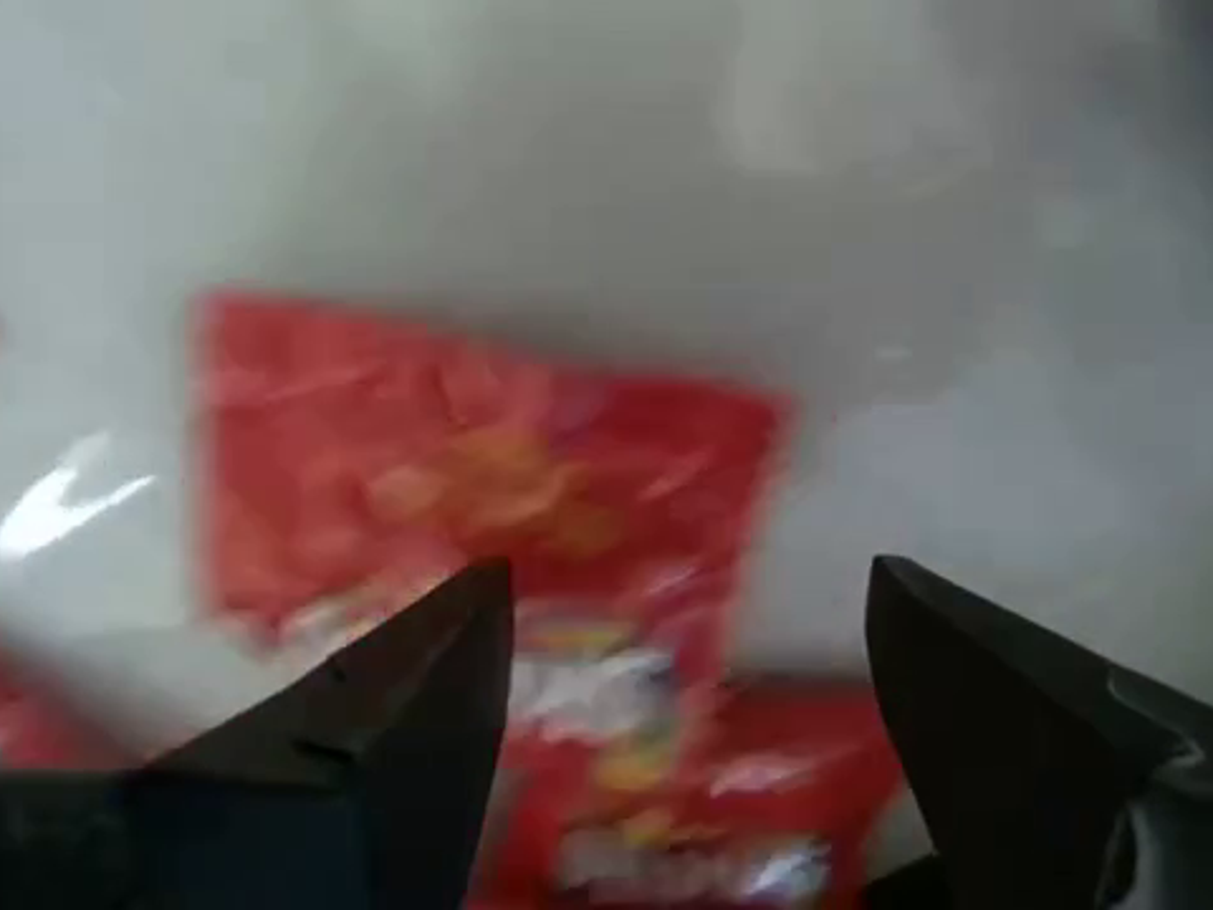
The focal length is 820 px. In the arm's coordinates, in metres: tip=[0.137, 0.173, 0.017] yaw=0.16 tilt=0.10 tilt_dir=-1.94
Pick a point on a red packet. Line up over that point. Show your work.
Red packet: at (418, 451)
Going straight down, the gripper lands at: (700, 501)
Gap right in the picture ≈ -0.041 m
Gap up in the picture ≈ 0.014 m
Picture right, in the arm's axes = (cos(yaw), sin(yaw)) = (cos(0.16), sin(0.16)) = (0.987, 0.159)
Picture up, in the arm's axes = (-sin(yaw), cos(yaw)) = (-0.159, 0.987)
Move = gap right × picture right + gap up × picture up = -0.041 × (0.987, 0.159) + 0.014 × (-0.159, 0.987) = (-0.043, 0.007) m
Goal = tip + move = (0.137, 0.173) + (-0.043, 0.007) = (0.094, 0.180) m
Length of the move = √((-0.043)² + 0.007²) = 0.044 m
Lined up before the move (within 0.02 m)? 0.044 ≥ 0.02, so no
